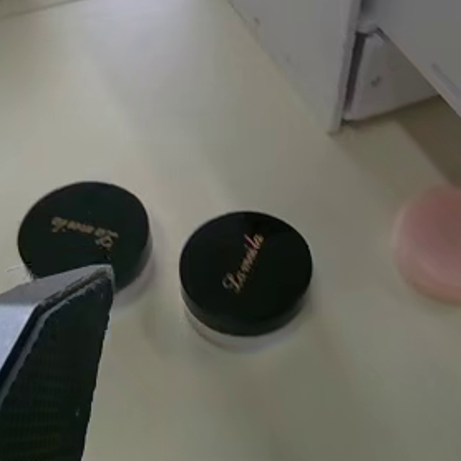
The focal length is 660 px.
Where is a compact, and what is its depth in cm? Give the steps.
Pixel: (246, 266)
Edges: (181, 286), (312, 268)
Size in pixels = sqrt((312 - 181)^2 + (286 - 268)^2) = 132 px
True size: about 5.3 cm
Distance = focal length * true size / size in pixels = 660 * 5.3 / 132 = 26.5 cm
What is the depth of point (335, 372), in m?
0.256
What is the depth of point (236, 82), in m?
0.356
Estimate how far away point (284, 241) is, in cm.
27.0
